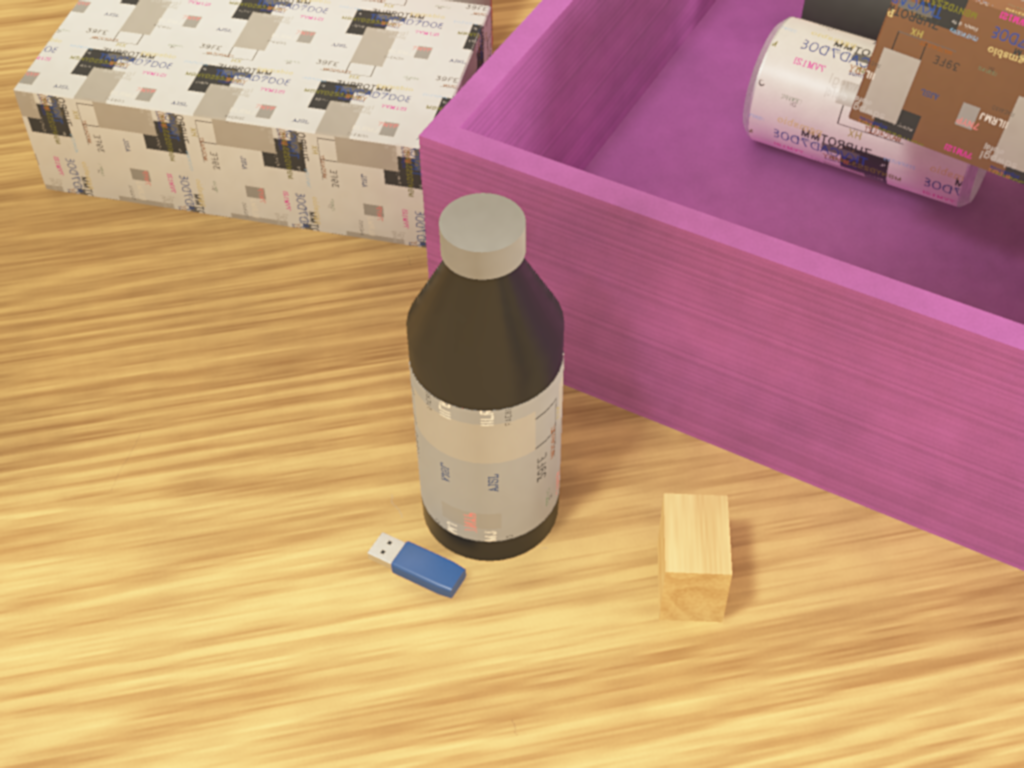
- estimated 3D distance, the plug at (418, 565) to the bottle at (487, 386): 109 millimeters.
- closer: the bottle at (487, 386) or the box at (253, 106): The bottle.
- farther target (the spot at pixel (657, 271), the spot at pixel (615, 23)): The spot at pixel (615, 23).
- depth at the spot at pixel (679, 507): 573 millimeters.
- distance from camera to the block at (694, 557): 557 millimeters.
